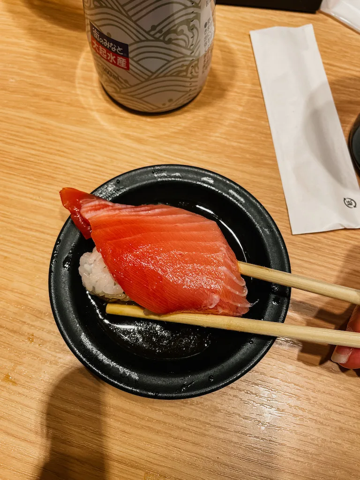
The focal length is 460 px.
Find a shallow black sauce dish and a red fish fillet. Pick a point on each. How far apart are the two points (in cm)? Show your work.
Shallow black sauce dish: pixel (162, 341), depth ≈ 19.1 cm
Red fish fillet: pixel (162, 254), depth ≈ 17.8 cm
Offset in the image plane ≈ 3.7 cm
Depth offset = 19.1 - 17.8 = 1.3 cm
Distance = √(offset in the image plane² + depth offset²) = √(3.7² + 1.3²) = 3.9 cm
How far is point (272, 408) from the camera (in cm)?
18.6
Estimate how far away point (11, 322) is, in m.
0.200
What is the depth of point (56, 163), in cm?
23.3
